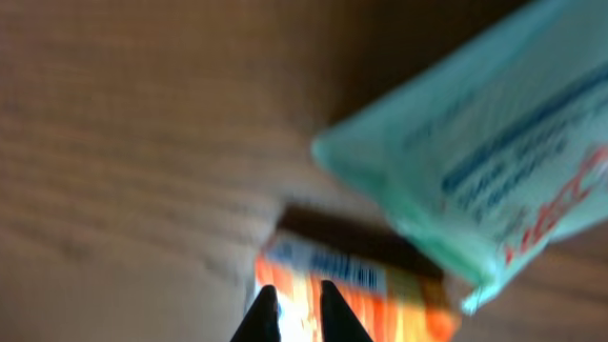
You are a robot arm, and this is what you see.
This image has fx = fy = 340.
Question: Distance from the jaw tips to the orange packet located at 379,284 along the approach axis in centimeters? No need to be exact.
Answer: 2 cm

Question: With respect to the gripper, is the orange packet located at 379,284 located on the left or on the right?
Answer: Right

